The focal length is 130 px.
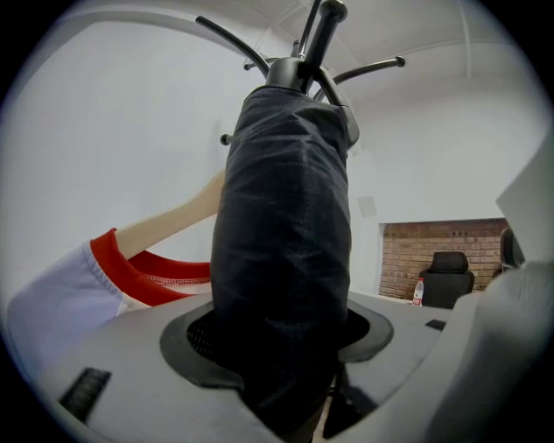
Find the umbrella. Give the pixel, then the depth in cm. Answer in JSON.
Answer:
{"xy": [283, 216], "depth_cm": 6.1}

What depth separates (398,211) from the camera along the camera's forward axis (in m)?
1.013

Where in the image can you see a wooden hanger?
(173, 216)

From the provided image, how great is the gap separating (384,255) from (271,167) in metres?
1.585

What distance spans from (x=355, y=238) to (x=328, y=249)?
124.5cm

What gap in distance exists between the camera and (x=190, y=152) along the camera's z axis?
324 millimetres

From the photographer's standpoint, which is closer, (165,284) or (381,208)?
(165,284)

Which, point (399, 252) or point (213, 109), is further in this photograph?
point (399, 252)

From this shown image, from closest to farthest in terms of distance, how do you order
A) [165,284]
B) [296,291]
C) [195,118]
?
1. [296,291]
2. [165,284]
3. [195,118]

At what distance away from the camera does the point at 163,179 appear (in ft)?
0.928

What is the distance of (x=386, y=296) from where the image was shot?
1.003m

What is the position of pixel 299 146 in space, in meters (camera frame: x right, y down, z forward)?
(0.012, -0.040, 0.064)

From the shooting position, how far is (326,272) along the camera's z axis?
60 mm

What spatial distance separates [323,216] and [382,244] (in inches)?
60.24

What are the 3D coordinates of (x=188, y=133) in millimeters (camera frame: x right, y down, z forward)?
(-271, -270, 317)

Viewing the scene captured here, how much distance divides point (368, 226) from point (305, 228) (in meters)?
1.440

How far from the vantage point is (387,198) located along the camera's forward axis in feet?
3.601

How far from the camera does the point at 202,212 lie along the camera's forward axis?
110 mm

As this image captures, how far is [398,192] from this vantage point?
1025 millimetres
